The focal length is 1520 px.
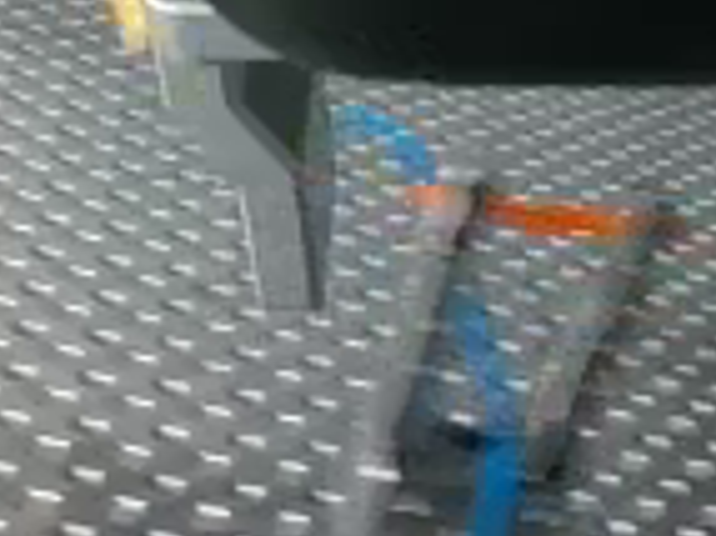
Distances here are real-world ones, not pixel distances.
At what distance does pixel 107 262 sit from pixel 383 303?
0.278 feet

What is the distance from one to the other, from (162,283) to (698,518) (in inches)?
6.72

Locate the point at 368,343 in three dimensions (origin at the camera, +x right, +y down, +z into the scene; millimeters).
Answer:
(3, 22, 456)

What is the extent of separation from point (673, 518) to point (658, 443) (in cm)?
3.5

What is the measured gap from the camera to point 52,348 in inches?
16.71

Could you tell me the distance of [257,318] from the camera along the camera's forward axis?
45.6cm

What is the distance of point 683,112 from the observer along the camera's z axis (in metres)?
0.660

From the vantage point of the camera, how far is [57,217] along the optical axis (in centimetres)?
48.3

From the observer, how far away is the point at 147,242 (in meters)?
0.480

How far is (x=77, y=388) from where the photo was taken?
1.348 feet

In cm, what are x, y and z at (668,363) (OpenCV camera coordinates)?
(9.9, 3.0, 48.0)

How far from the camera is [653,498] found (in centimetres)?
41.9

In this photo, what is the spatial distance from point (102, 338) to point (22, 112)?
0.131 meters

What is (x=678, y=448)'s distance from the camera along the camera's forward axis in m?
0.441
